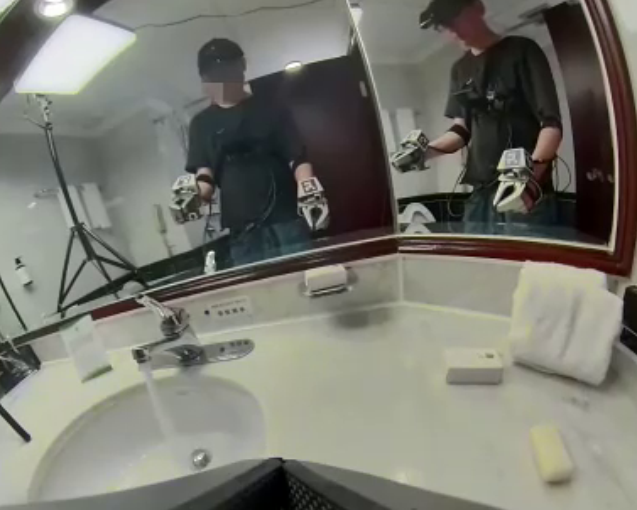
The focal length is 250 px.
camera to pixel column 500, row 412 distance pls 21.0 centimeters
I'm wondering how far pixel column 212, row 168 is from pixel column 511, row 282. 114.7 centimeters
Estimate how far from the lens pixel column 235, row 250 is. 119.8 centimeters
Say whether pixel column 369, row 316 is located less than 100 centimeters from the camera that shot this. yes
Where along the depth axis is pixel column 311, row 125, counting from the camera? 159.0 centimeters
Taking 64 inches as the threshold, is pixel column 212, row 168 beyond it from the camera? no
